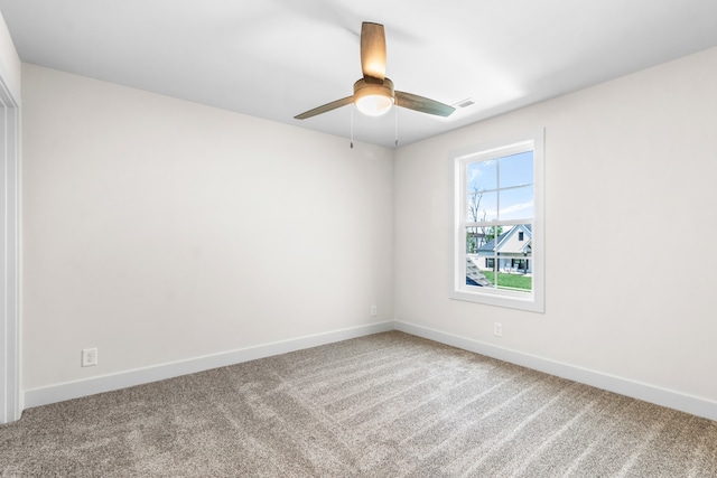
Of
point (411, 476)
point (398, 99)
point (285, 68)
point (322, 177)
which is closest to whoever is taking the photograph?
point (411, 476)

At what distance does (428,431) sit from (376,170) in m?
3.15

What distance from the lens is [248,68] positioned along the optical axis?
2566mm

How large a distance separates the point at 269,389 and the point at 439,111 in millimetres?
2449

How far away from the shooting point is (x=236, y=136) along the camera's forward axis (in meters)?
3.39

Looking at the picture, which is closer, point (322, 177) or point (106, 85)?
point (106, 85)

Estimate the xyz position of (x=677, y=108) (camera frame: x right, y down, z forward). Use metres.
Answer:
(2.23, -0.92, 2.42)

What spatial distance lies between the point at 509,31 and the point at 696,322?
2291mm

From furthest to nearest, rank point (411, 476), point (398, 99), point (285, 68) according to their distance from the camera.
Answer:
point (285, 68) → point (398, 99) → point (411, 476)

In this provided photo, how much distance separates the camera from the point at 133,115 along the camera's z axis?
2.86m

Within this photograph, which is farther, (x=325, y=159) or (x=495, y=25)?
(x=325, y=159)

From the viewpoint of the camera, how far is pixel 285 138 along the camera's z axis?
12.2 feet

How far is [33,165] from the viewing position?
2.48 m

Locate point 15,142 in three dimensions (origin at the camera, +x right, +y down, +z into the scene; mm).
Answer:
(-2291, -643, 2314)

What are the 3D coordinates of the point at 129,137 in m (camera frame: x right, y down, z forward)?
(-1.88, -0.84, 2.84)

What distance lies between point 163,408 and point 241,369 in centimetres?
79

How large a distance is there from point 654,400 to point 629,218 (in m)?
1.32

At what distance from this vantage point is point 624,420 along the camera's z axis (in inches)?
89.4

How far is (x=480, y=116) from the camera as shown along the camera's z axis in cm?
349

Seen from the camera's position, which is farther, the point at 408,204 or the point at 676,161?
the point at 408,204

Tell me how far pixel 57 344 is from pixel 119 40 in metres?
2.18

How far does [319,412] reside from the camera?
2.39 m

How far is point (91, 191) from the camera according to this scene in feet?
8.82
